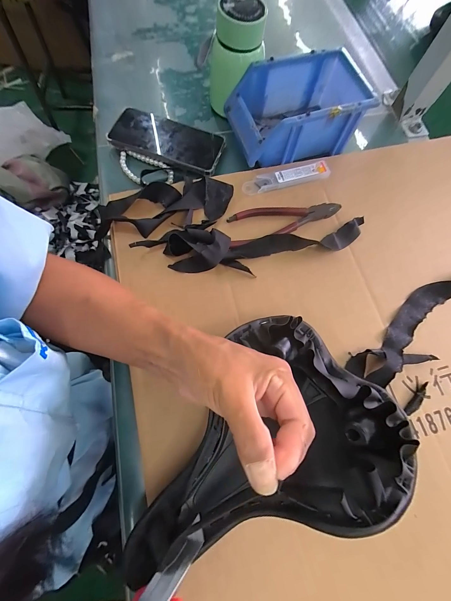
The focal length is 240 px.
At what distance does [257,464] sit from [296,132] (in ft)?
1.220

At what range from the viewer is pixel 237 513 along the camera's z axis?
188 millimetres

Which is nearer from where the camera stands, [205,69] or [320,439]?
[320,439]

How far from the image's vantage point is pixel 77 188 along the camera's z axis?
4.179 feet

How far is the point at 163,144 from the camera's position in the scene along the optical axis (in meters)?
0.368

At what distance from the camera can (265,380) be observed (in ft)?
0.543

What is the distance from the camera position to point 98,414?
364 millimetres

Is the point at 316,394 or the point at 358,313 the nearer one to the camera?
the point at 316,394

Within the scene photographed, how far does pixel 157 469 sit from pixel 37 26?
80.88 inches

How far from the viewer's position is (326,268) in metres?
0.314

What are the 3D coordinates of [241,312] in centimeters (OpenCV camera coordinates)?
(1.9, 1.4, 28.2)

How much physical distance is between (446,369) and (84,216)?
1326 mm

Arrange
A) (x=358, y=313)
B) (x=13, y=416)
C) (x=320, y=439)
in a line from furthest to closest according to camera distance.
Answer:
(x=358, y=313)
(x=320, y=439)
(x=13, y=416)

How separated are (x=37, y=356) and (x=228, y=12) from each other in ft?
1.510

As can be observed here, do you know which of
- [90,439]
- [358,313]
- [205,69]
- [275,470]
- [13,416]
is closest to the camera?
[275,470]

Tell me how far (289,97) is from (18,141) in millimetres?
1403

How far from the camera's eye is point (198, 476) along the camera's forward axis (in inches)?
8.14

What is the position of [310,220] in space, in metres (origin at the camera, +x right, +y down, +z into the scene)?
(0.114, -0.109, 0.327)

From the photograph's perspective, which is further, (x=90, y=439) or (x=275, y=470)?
(x=90, y=439)

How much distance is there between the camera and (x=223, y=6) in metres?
0.308

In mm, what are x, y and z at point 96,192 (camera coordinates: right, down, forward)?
(-686, -573, 1286)

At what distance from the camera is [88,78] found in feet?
5.025

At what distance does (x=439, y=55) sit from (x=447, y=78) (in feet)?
0.132
